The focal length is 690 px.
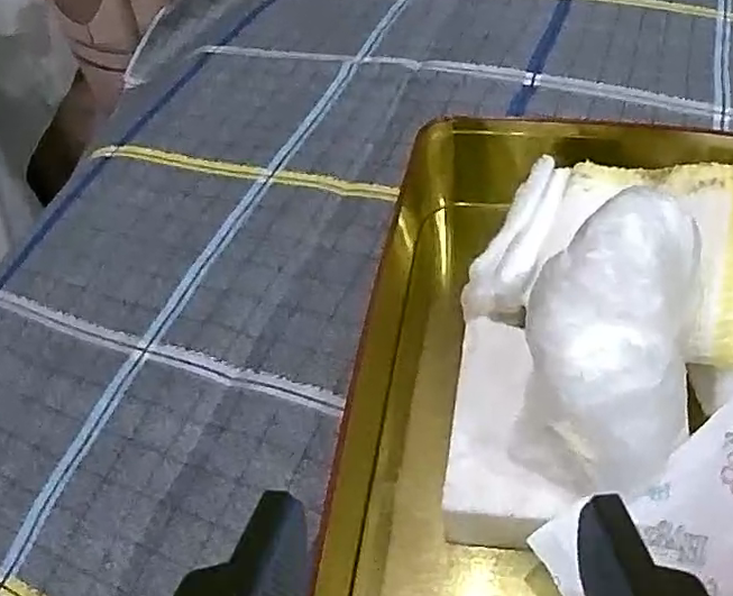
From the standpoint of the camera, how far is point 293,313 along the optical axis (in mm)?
272

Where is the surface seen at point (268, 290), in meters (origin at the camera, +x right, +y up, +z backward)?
(-0.040, 0.003, -0.282)

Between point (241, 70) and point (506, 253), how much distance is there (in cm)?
25.3

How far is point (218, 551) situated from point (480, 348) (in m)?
0.11

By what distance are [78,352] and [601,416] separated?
21.5 cm

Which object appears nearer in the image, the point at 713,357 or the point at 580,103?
the point at 713,357

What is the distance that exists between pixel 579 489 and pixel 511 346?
0.05 meters

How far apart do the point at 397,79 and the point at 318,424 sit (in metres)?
0.22

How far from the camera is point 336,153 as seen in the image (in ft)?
1.10

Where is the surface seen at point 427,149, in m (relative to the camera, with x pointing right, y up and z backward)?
(0.023, 0.057, -0.259)

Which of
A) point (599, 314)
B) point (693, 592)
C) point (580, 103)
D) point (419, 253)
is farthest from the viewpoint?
point (580, 103)

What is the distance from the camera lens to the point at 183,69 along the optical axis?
1.373 ft

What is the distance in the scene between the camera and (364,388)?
19.3 cm

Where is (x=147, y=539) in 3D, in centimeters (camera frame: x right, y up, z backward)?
(-7.5, -8.0, -21.5)

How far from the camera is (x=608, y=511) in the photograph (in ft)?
0.35

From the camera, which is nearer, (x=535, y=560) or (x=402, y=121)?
(x=535, y=560)

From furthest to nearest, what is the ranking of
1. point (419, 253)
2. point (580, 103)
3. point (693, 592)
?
1. point (580, 103)
2. point (419, 253)
3. point (693, 592)

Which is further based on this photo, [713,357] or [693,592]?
[713,357]

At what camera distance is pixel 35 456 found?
24.2 cm

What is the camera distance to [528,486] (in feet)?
0.59

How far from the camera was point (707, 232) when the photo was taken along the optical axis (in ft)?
0.62

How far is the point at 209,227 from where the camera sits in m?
0.31

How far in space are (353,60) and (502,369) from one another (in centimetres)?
25.3
